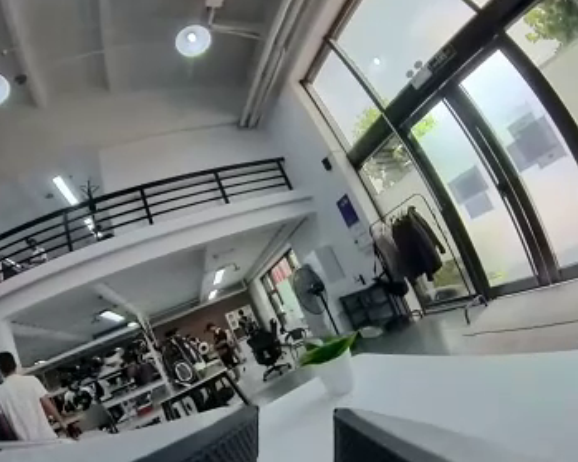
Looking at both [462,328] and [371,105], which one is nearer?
[462,328]

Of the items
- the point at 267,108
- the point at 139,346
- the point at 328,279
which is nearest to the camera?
the point at 139,346

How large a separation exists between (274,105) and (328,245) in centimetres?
290.1

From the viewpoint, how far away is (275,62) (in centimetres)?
395.3

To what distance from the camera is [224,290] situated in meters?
5.93

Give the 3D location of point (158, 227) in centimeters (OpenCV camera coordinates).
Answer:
(-183.4, -9.7, 336.3)

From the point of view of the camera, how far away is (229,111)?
502.1cm

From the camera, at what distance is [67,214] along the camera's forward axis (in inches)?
127.93

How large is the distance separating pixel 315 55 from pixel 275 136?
166.6 cm

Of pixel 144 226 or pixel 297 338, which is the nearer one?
pixel 144 226

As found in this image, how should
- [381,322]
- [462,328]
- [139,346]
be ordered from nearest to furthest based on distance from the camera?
1. [462,328]
2. [139,346]
3. [381,322]

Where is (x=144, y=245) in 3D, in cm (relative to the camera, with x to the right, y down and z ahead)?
(-201.0, 14.6, 326.9)

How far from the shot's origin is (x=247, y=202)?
4.02 m

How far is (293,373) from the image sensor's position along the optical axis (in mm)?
3946

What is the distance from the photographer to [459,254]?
8.658 feet

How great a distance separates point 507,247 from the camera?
2176mm

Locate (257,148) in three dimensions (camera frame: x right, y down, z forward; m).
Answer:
(-0.616, -1.643, 4.996)

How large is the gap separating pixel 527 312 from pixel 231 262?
5108 mm

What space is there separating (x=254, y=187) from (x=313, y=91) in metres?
1.97

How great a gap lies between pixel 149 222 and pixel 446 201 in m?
4.11

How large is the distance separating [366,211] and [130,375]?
436.8 cm

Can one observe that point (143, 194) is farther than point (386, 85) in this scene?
Yes

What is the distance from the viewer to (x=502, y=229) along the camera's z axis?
220.7cm
